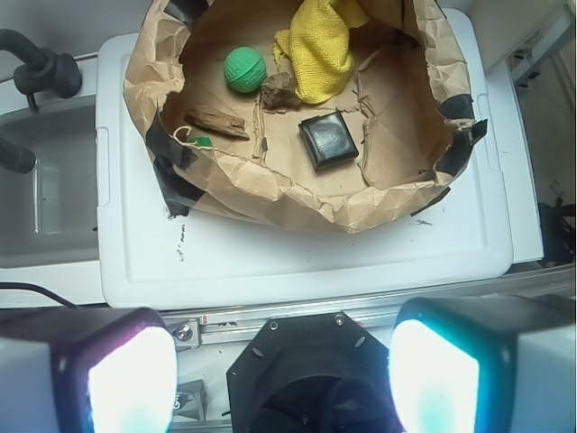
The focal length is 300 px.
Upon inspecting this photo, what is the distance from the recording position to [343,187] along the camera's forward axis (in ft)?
0.921

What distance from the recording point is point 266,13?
0.280m

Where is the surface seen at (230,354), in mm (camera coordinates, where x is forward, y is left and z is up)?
(271, 40, -123)

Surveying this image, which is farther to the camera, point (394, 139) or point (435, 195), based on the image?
point (394, 139)

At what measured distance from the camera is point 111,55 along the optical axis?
299mm

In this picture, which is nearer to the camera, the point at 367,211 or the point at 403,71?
the point at 367,211

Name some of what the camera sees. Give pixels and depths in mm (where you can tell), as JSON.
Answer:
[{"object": "paper bowl", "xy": [379, 193]}, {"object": "black box", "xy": [329, 139], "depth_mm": 266}, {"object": "black plate", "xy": [302, 380]}]

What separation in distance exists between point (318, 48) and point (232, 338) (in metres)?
0.272

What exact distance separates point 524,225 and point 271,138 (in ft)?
0.845

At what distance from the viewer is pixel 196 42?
0.293 metres

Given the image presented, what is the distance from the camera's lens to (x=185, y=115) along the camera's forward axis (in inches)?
11.22

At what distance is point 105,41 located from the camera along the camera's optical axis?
0.302m

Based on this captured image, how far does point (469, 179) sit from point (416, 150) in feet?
0.195

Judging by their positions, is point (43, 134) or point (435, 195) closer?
point (435, 195)

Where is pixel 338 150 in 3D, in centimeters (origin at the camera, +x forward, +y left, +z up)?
(26.5, -5.8, 6.3)

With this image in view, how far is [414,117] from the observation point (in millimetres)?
276

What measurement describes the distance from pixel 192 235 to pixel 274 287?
9.0 centimetres

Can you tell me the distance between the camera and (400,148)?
0.909 feet
